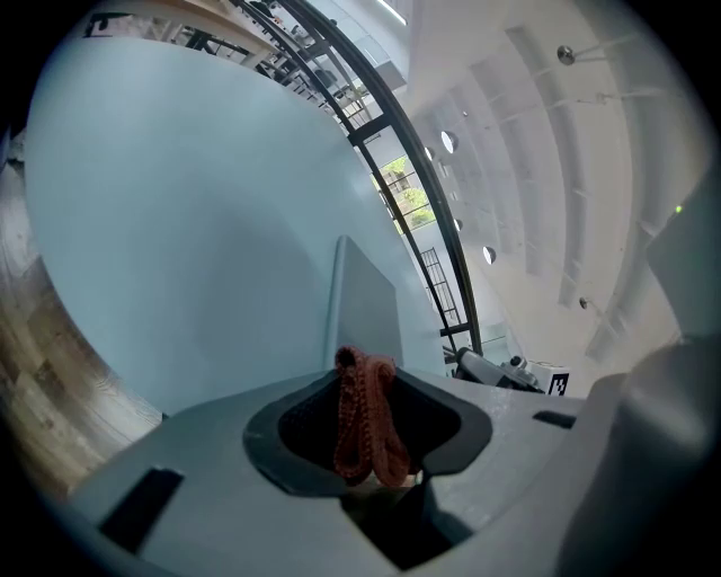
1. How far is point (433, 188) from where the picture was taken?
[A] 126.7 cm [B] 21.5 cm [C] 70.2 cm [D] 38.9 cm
C
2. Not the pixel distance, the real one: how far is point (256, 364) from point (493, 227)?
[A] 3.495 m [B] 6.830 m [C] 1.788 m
B
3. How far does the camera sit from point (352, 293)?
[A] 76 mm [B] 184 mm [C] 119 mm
B
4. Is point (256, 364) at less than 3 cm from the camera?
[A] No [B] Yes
A
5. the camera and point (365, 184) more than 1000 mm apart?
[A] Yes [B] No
B
